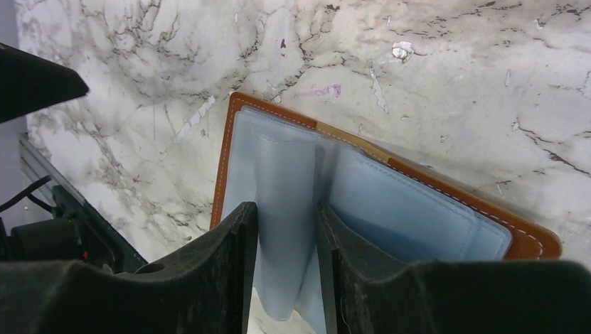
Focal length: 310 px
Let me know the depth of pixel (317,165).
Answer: 13.6 cm.
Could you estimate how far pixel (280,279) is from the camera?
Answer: 15.2 cm.
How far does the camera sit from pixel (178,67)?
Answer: 21.4 cm.
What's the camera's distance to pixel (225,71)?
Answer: 18.5 cm.
